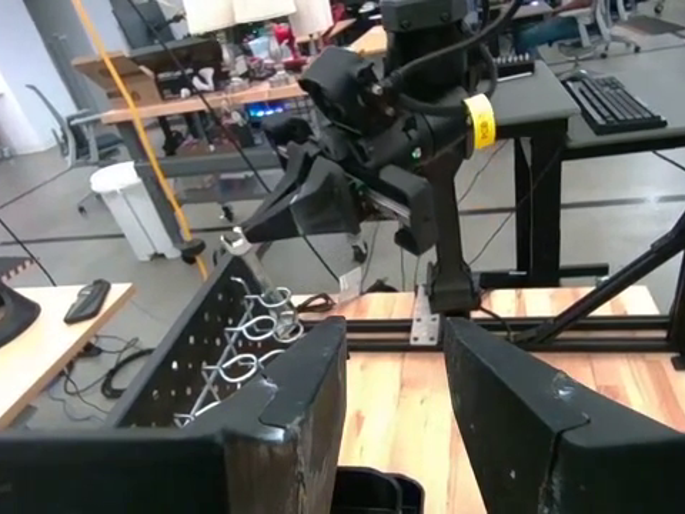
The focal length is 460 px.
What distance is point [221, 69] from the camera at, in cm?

It's about 230.7 centimeters away.

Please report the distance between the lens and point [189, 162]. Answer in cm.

Looks like 258.7 centimeters.

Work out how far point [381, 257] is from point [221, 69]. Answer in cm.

Looks like 130.0 centimeters.

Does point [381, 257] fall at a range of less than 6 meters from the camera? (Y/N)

Y

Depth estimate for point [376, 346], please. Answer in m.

Estimated at 0.887 meters.

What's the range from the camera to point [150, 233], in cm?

About 317.0 centimeters from the camera.

